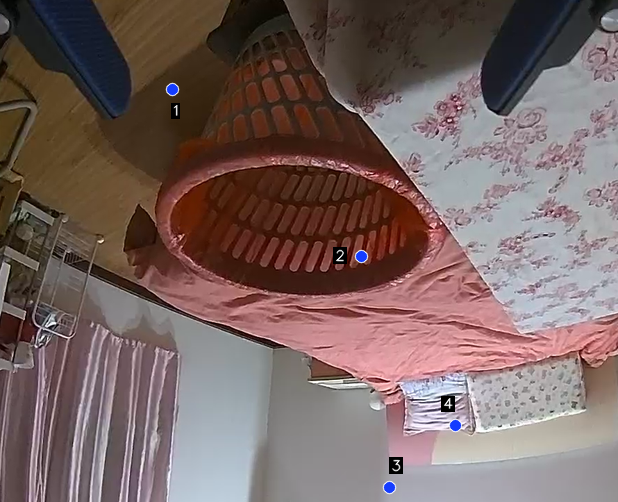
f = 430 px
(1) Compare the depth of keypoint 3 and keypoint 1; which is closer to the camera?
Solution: Keypoint 1
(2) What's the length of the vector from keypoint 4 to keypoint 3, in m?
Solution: Approx. 0.662m
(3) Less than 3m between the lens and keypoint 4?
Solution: Yep
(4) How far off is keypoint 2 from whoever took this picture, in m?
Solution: Approx. 0.514m
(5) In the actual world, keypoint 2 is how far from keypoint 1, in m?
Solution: Approx. 0.910m
